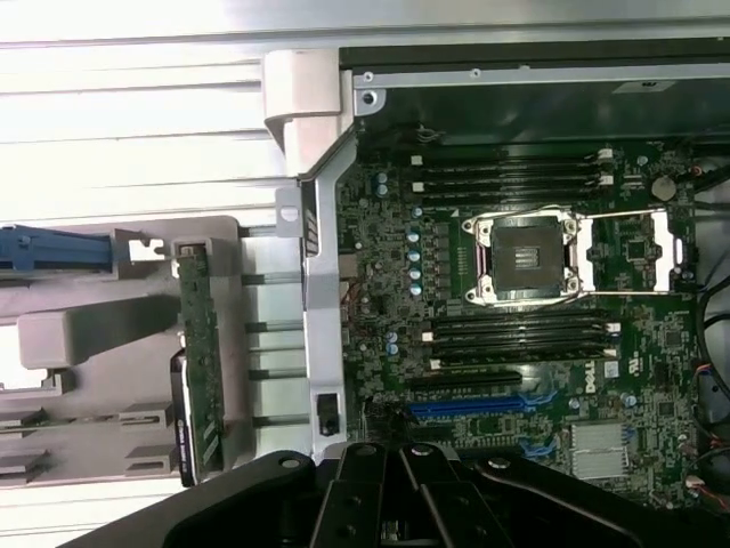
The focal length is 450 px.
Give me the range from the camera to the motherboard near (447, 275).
It's 35.7 centimetres away.
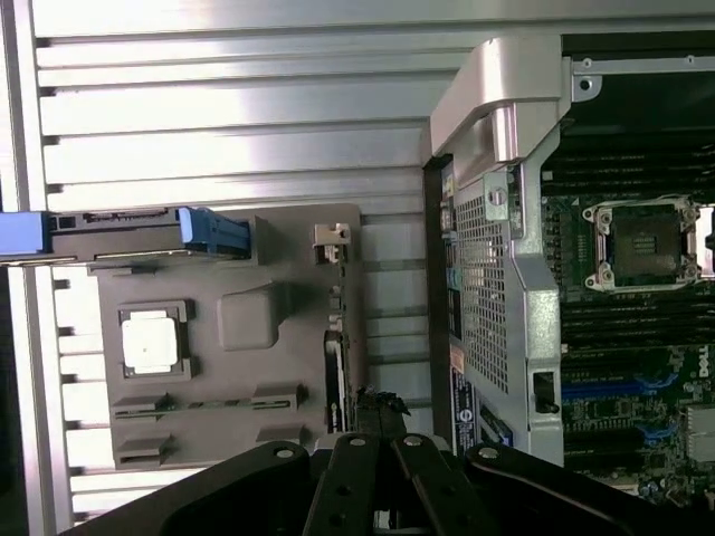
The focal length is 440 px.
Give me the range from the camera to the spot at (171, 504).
It's 8.0 centimetres away.
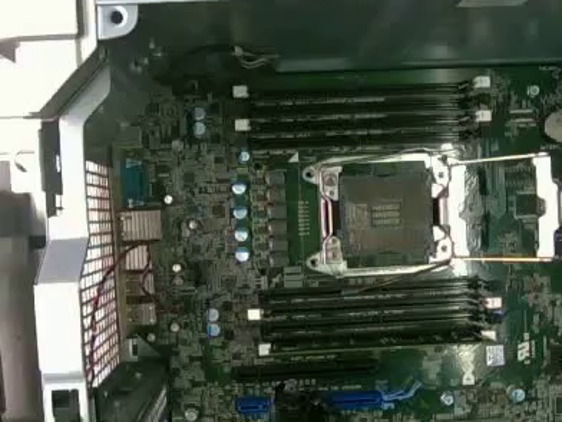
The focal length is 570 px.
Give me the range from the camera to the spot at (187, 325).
It's 35.4 centimetres away.
